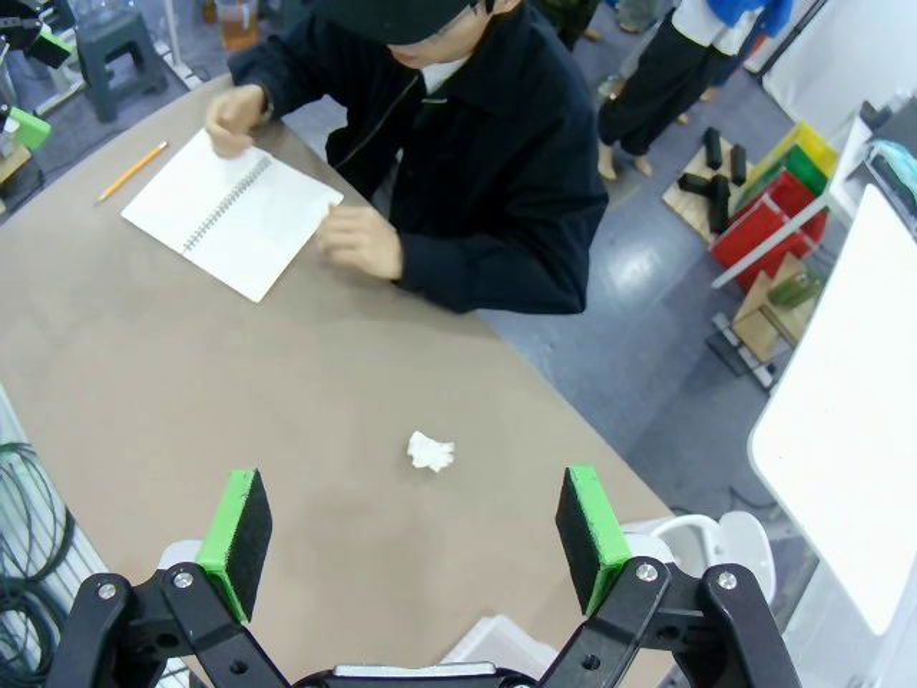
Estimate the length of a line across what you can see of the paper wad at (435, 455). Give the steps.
Real size: about 5.8 cm
Opposite edges: (407, 446), (452, 461)
Size in pixels = sqrt((452 - 407)^2 + (461 - 446)^2) = 47 px
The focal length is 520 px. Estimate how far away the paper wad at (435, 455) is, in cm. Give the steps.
Distance from the camera = focal length * real size / size in pixels = 520 * 5.8 / 47 = 64.2 cm
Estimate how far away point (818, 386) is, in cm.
83.9
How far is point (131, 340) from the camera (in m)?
0.599
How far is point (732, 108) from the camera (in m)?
2.629
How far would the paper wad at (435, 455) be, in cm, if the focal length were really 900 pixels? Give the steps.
Distance from the camera = focal length * real size / size in pixels = 900 * 5.8 / 47 = 111.1 cm
